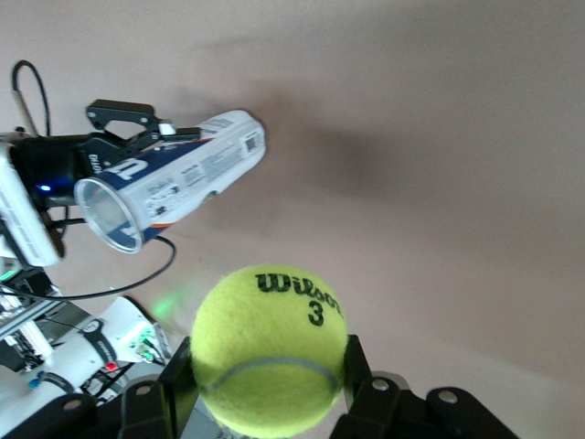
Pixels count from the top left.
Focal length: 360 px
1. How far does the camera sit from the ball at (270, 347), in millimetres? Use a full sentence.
Seen from the camera, the ball at (270, 347) lies at a depth of 122 millimetres.
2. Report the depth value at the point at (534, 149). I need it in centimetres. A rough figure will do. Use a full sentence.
The distance from the camera to the point at (534, 149) is 29 centimetres.
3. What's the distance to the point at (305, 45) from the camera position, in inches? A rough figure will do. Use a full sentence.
The range from the camera to the point at (305, 45) is 14 inches.
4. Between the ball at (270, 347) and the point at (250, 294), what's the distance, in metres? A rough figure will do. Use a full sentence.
The point at (250, 294) lies at a distance from the ball at (270, 347) of about 0.02 metres.
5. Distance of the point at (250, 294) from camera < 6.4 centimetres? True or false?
false
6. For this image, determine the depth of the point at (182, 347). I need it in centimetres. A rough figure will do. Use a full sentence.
From the lens, the point at (182, 347) is about 14 centimetres away.
